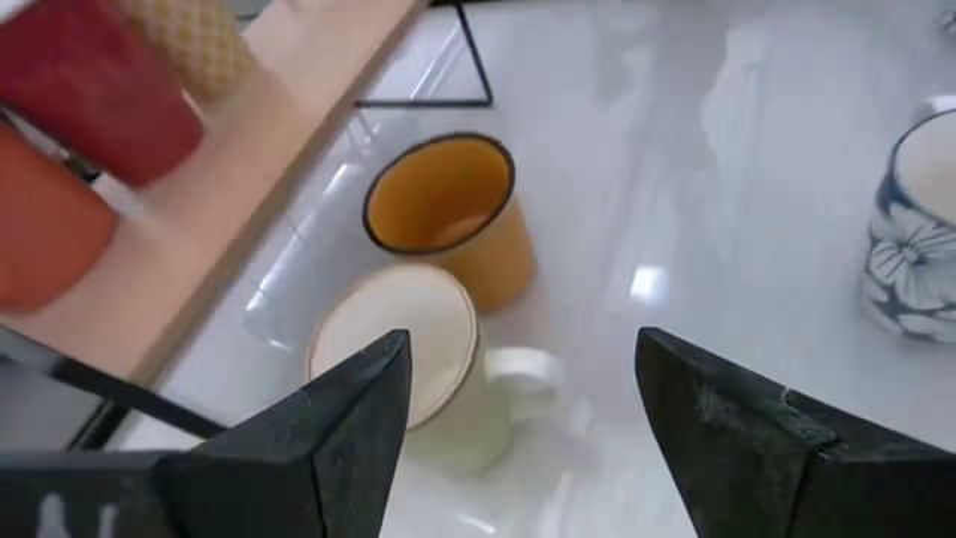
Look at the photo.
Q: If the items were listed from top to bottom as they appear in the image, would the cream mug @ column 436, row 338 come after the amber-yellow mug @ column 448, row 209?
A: Yes
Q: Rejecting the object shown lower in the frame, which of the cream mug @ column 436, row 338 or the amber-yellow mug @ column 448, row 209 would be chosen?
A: The amber-yellow mug
